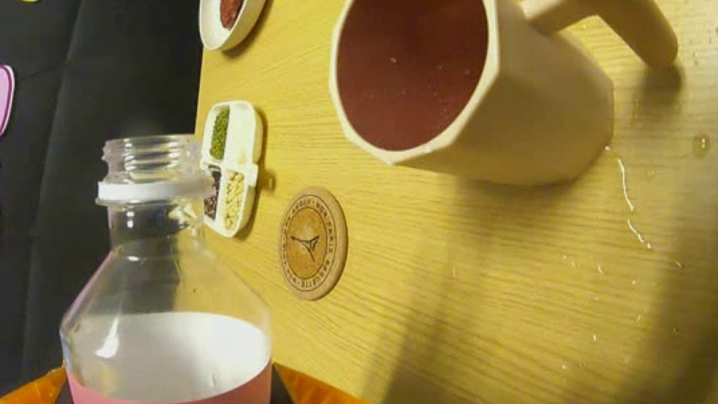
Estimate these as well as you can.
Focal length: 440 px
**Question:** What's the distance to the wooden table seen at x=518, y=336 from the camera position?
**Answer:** 8.3 in

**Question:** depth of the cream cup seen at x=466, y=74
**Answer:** 8.7 in

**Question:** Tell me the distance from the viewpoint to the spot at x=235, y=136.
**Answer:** 19.6 in

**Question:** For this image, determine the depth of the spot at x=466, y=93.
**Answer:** 8.9 in

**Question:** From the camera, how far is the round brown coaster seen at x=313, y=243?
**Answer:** 14.1 in

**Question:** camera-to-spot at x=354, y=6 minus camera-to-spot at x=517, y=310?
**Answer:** -1.4 in

